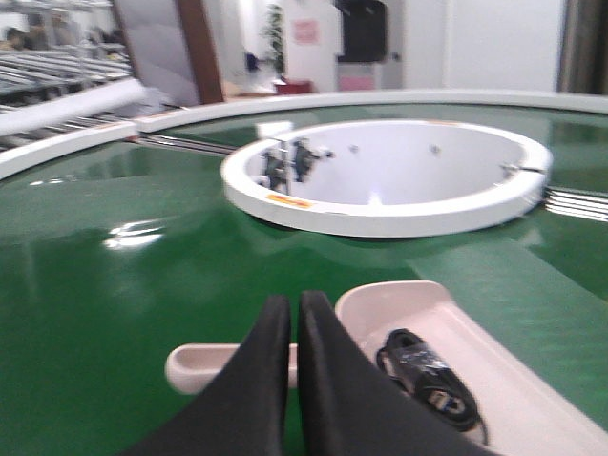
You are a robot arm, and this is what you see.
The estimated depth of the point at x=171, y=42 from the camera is 189cm.
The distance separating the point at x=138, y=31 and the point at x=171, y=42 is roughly 20cm.
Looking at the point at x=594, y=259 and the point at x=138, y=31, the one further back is the point at x=138, y=31.
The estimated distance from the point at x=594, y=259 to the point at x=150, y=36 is 190cm.
